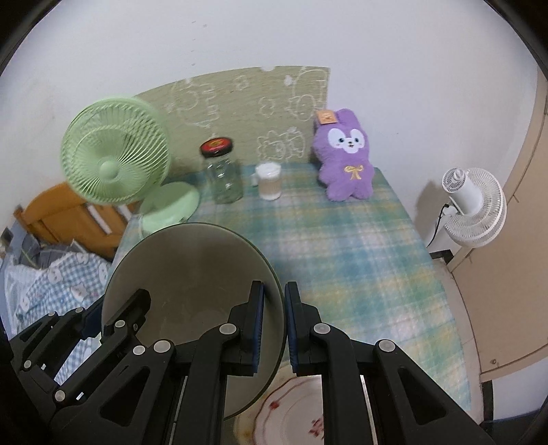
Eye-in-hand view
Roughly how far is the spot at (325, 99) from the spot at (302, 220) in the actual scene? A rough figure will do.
Going straight from the spot at (325, 99) to the spot at (302, 220) covers 301 millimetres.
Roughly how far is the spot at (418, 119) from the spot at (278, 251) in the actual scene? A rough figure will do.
Going straight from the spot at (418, 119) to the spot at (278, 251) covers 555 millimetres.
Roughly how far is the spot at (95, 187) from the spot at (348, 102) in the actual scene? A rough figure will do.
Going straight from the spot at (95, 187) to the spot at (348, 102) covers 572 millimetres.
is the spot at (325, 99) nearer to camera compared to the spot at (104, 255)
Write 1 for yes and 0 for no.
1
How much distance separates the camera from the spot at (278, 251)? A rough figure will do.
The spot at (278, 251) is at a depth of 390 millimetres.
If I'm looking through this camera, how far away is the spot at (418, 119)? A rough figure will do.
Measured from the camera, the spot at (418, 119) is 437 millimetres away.
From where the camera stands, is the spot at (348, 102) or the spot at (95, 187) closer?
Of the spot at (348, 102) and the spot at (95, 187), the shallower in depth is the spot at (95, 187).
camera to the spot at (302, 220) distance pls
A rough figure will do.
The camera is separated from the spot at (302, 220) by 435 millimetres.
